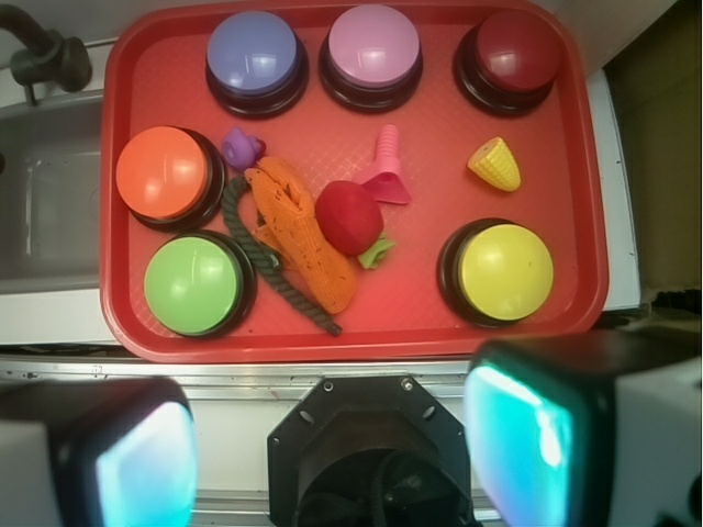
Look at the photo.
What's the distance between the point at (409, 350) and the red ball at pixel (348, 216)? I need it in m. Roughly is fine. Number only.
0.12
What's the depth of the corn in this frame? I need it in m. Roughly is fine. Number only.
0.27
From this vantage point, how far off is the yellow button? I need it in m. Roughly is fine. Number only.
0.26
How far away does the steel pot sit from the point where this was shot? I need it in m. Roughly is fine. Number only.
no steel pot visible
